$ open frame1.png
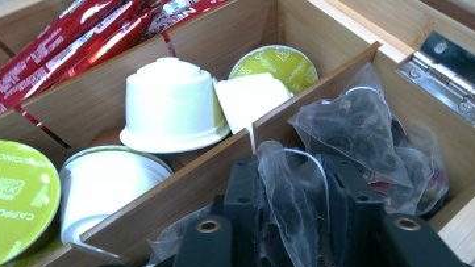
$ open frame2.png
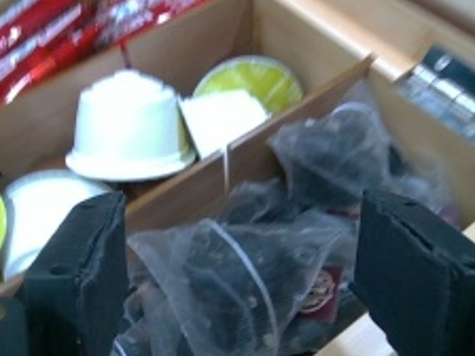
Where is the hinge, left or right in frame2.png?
right

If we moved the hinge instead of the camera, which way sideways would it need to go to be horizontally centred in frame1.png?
left

